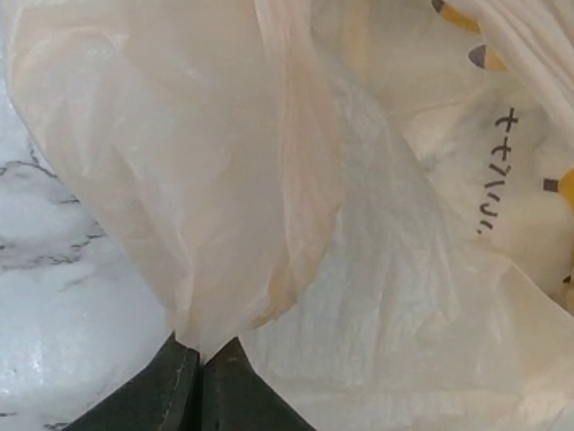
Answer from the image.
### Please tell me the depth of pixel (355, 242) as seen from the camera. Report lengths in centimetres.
24.7 centimetres.

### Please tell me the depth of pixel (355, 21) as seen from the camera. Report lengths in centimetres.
25.6 centimetres.

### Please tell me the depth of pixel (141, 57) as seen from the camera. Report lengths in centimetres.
17.2 centimetres.

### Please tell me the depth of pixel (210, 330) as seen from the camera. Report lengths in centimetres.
13.2 centimetres.

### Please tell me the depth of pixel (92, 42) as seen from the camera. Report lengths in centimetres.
17.1 centimetres.

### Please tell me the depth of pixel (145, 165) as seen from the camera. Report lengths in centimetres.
15.7 centimetres.

